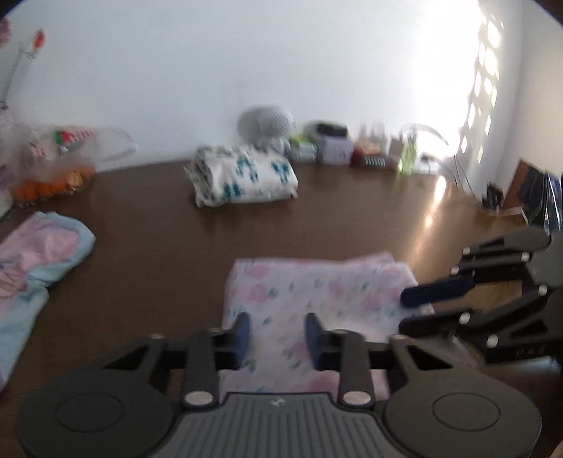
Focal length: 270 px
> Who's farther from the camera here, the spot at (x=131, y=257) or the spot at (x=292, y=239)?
spot at (x=292, y=239)
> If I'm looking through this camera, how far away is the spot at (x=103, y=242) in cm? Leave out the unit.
29
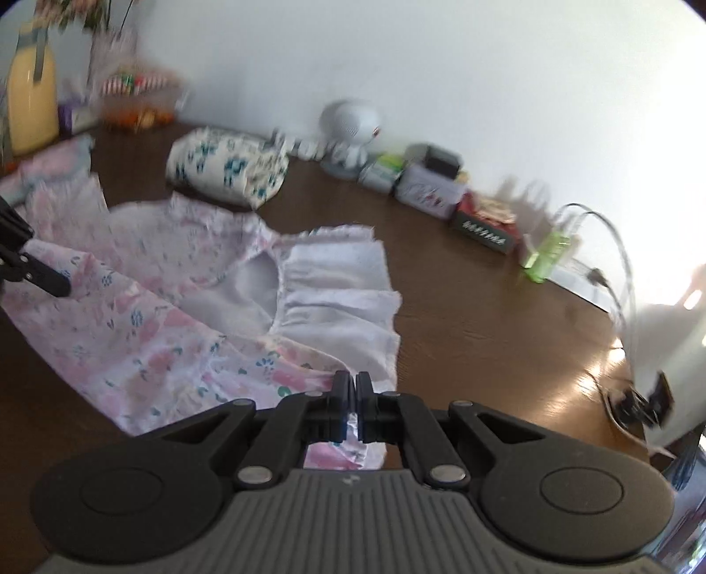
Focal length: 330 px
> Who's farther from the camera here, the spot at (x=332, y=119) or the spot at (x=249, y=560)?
spot at (x=332, y=119)
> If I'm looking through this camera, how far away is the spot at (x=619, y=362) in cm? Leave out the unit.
37
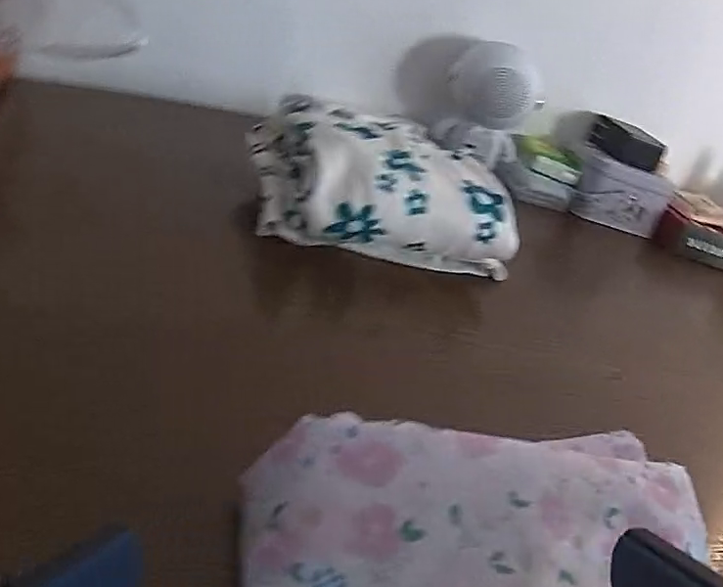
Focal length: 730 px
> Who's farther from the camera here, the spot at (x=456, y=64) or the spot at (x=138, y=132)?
spot at (x=456, y=64)
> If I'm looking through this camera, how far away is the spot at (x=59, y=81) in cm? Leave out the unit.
60
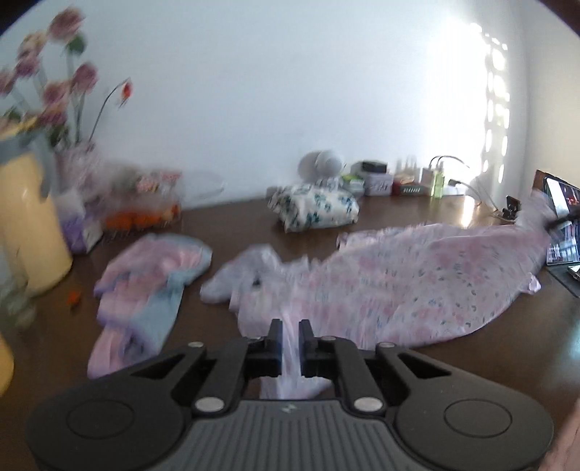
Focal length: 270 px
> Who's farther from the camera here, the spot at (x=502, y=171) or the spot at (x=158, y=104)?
spot at (x=502, y=171)
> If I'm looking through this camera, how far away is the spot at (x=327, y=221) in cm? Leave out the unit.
53
